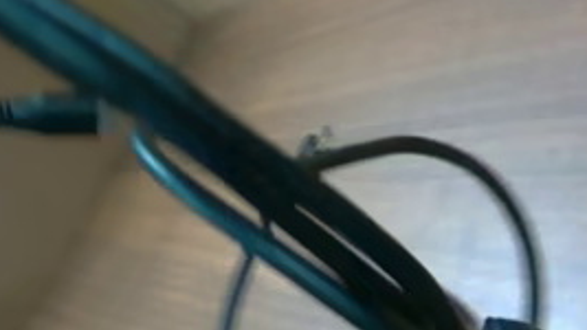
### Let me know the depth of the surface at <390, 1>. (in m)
0.709

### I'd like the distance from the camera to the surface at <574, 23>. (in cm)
51.7

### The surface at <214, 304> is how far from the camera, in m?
0.650

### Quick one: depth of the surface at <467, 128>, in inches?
21.2

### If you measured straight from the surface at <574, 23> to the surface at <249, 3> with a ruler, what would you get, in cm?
53.6

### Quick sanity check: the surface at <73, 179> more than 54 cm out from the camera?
Yes

